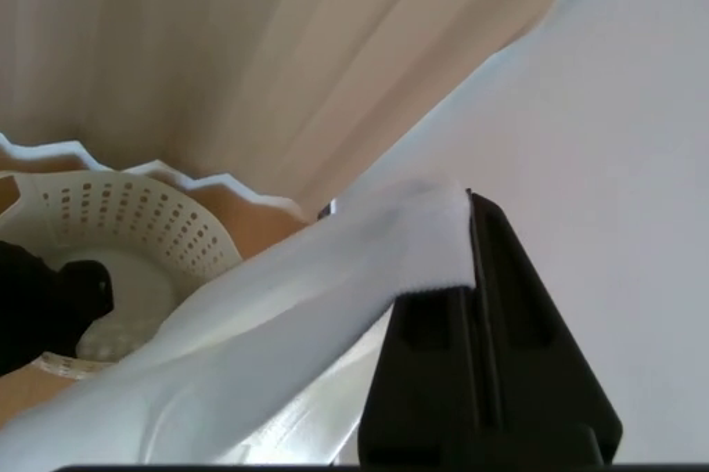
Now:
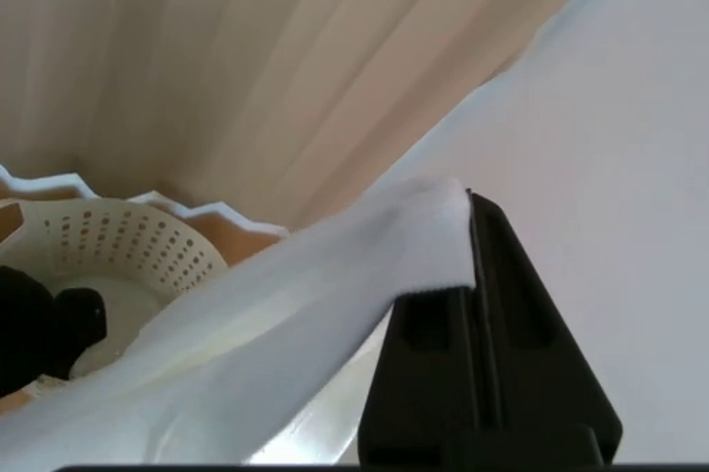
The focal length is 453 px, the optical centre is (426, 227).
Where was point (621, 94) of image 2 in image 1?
[647, 65]
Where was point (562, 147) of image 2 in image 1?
[581, 121]
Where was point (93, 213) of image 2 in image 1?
[93, 185]
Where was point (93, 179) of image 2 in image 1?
[94, 147]
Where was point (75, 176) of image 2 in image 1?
[76, 144]
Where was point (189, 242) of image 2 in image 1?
[192, 216]
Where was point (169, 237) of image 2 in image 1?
[173, 210]
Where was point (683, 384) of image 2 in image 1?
[702, 373]
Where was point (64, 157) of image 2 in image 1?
[62, 125]
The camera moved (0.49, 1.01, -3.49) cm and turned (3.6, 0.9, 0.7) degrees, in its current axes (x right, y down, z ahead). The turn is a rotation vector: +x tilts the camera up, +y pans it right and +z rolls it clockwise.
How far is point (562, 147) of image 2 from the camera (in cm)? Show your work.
In image 1: (581, 121)
Lens distortion: small
With the camera's turn undone = (581, 121) rotated by (-3.6, -0.9, -0.7) degrees = (570, 149)
Disparity in x = 570 - 562 = 8 px, too small to triangulate
Depth by eye ≈ 87.2 cm
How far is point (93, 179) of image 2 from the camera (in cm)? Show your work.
In image 1: (94, 147)
Lens distortion: small
With the camera's turn undone = (94, 147) rotated by (-3.6, -0.9, -0.7) degrees = (85, 179)
Disparity in x = 85 - 93 = -8 px, too small to triangulate
Depth by eye ≈ 122.1 cm
